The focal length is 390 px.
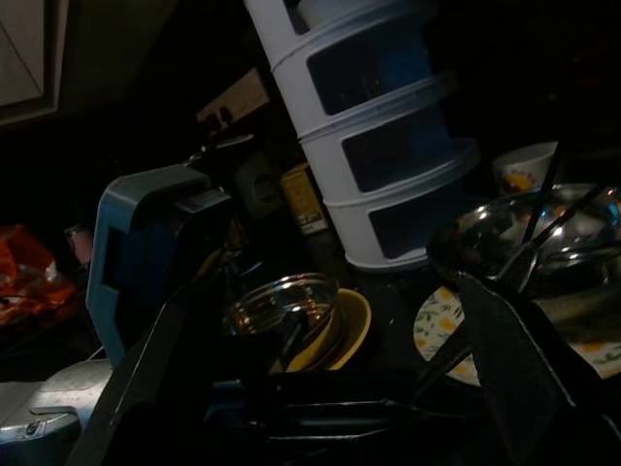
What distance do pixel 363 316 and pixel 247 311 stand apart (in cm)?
15.9

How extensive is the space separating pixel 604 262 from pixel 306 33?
38.3cm

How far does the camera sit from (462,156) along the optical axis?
482mm

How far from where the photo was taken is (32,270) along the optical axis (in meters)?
1.150

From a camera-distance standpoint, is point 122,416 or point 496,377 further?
point 496,377

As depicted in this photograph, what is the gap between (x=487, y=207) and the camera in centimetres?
38.9

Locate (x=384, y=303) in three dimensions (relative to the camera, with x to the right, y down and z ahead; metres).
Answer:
(0.088, 0.089, 0.461)

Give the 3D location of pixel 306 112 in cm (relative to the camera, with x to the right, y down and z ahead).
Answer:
(-0.5, -14.9, 49.9)

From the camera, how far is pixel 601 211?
1.032 ft

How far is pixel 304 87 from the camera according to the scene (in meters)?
0.481

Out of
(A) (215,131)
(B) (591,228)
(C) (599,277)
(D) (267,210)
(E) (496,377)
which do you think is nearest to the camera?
(E) (496,377)

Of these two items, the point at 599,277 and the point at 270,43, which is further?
the point at 270,43

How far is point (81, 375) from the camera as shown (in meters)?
0.170

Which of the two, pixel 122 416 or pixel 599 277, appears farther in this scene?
pixel 599 277

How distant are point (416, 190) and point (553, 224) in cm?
16.9

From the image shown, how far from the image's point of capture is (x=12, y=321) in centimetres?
105.3

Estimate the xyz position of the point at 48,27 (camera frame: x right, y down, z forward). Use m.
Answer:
(-0.559, -0.429, 0.827)

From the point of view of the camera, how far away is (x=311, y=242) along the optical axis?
0.804 m

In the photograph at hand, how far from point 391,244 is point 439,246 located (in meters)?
0.145

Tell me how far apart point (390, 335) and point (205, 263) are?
0.995 ft

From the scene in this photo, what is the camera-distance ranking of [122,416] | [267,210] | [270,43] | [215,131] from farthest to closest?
[215,131]
[267,210]
[270,43]
[122,416]

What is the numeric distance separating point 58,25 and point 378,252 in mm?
798

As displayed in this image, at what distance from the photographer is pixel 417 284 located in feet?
1.533
